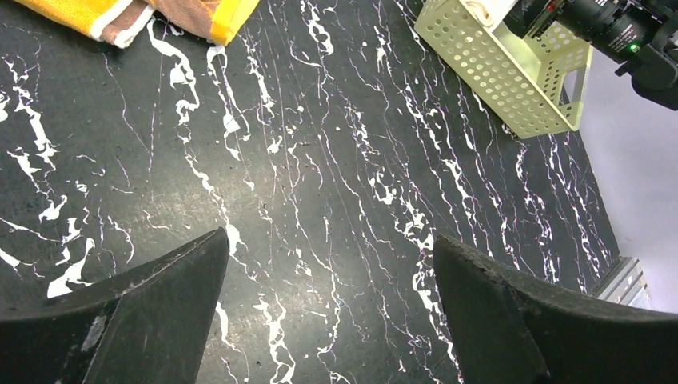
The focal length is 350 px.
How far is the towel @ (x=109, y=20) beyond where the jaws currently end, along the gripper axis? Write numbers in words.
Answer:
twenty centimetres
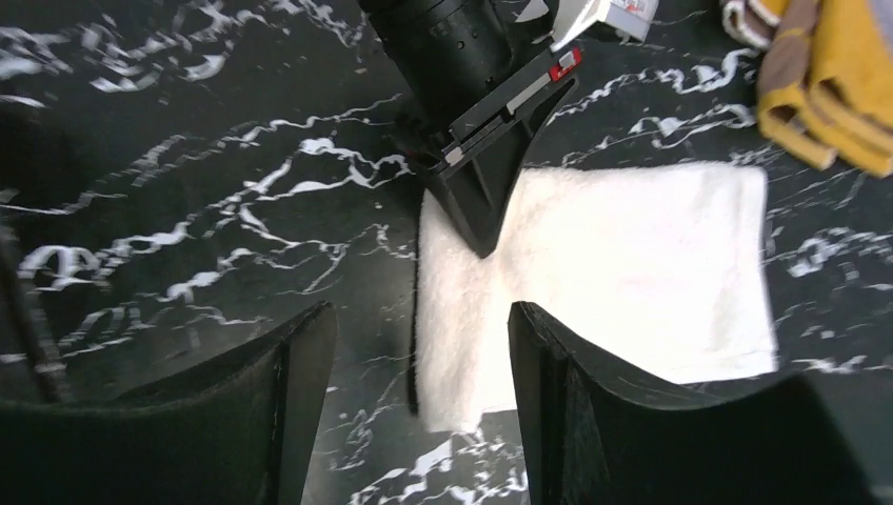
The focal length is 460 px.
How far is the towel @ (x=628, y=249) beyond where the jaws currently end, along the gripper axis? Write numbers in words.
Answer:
twelve centimetres
